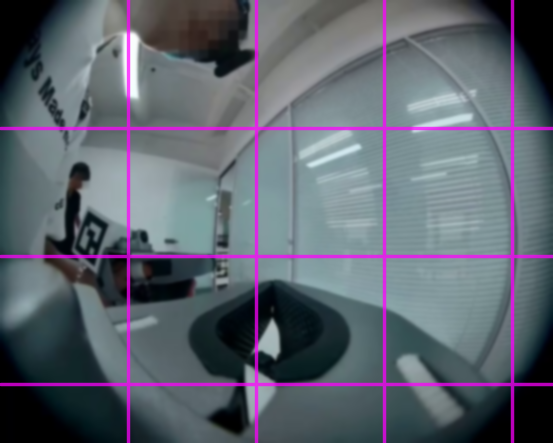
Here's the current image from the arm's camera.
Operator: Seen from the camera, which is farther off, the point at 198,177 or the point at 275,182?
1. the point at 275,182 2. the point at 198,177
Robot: 2. the point at 198,177
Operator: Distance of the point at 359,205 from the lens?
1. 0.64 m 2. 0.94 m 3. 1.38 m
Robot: 1. 0.64 m
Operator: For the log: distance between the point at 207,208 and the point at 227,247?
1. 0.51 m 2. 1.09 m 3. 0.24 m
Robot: 2. 1.09 m
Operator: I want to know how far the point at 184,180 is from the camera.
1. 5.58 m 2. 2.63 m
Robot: 2. 2.63 m
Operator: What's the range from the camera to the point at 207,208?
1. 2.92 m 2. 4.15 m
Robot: 1. 2.92 m
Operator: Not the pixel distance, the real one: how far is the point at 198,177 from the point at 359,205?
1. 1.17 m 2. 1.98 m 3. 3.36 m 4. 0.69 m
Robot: 3. 3.36 m
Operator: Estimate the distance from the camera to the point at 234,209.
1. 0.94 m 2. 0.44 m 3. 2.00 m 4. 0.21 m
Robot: 3. 2.00 m
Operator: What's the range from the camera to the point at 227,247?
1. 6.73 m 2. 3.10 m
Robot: 2. 3.10 m
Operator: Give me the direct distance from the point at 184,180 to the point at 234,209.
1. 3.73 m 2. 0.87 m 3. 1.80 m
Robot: 3. 1.80 m
